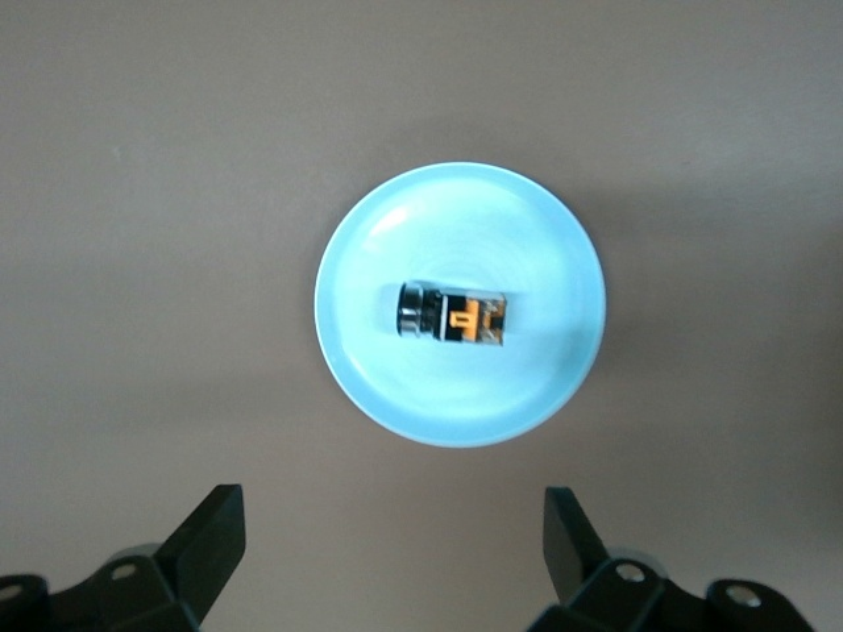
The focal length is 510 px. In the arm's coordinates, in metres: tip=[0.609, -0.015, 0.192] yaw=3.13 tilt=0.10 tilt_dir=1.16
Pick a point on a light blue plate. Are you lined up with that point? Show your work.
Light blue plate: at (452, 224)
Where the gripper would land: (421, 362)
Gap right in the picture ≈ 0.022 m
Gap up in the picture ≈ 0.092 m
Picture right, in the arm's axes = (cos(yaw), sin(yaw)) = (cos(3.13), sin(3.13)) = (-1.000, 0.012)
Picture up, in the arm's axes = (-sin(yaw), cos(yaw)) = (-0.012, -1.000)
Move = gap right × picture right + gap up × picture up = 0.022 × (-1.000, 0.012) + 0.092 × (-0.012, -1.000) = (-0.023, -0.092) m
Target = tip + move = (0.609, -0.015) + (-0.023, -0.092) = (0.586, -0.107) m
Length of the move = √((-0.023)² + (-0.092)²) = 0.095 m
Lined up (within 0.02 m)? 0.095 ≥ 0.02, so no
